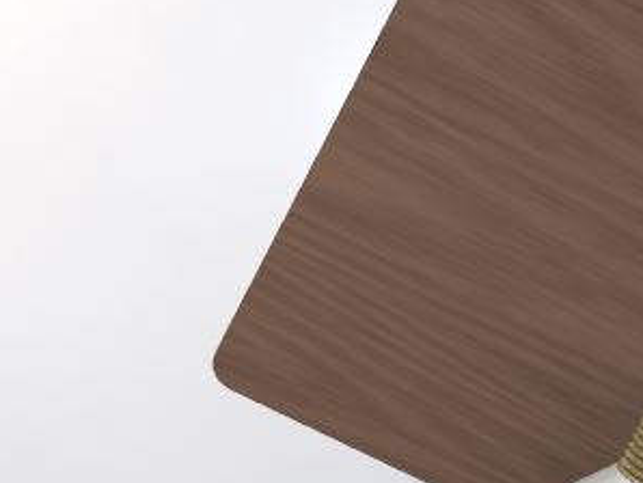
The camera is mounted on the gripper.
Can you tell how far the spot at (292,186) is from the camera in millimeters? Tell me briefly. I'd estimate 245 mm.
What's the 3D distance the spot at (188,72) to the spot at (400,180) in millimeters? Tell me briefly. Straight line: 67 mm.
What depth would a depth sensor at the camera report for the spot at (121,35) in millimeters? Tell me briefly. Approximately 237 mm.
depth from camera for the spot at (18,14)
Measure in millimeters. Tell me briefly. Looks like 237 mm.
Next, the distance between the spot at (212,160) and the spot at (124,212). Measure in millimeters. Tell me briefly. About 31 mm apart.
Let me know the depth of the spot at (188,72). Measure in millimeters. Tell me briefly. It's 238 mm away.
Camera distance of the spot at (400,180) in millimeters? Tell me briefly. Somewhere near 242 mm.
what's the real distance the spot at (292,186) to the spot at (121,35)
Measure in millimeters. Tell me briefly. It comes to 63 mm.
